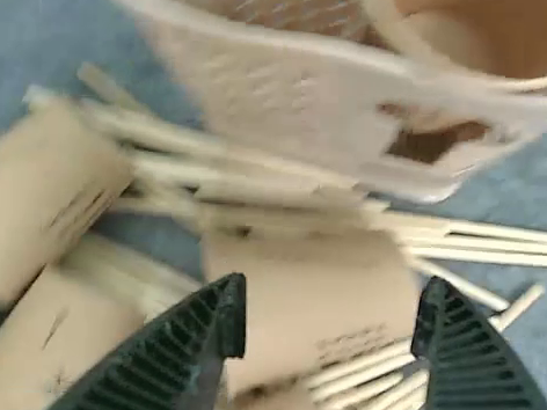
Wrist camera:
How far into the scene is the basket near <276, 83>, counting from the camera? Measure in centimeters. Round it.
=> Looks like 18 cm.
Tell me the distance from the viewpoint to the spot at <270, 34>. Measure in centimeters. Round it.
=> 14 cm from the camera.
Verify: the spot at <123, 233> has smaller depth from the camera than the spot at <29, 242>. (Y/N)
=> N
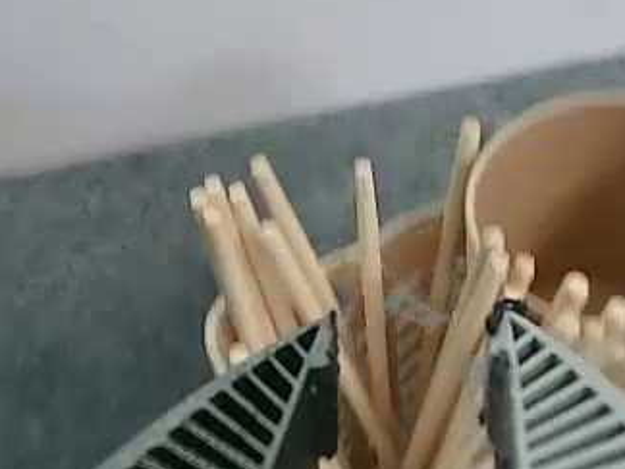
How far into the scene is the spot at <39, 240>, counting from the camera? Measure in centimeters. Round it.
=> Looks like 47 cm.
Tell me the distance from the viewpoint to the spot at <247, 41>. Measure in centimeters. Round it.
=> 46 cm from the camera.
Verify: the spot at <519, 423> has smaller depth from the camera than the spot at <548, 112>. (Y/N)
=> Y
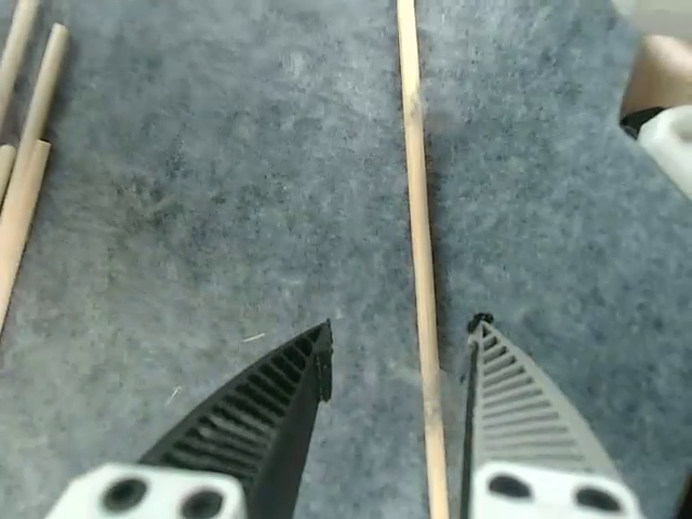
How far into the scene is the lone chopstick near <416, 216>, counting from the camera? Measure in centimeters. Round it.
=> Looks like 15 cm.
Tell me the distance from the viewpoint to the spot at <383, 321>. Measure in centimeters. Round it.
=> 16 cm from the camera.
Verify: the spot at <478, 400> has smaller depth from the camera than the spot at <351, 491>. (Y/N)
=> Y
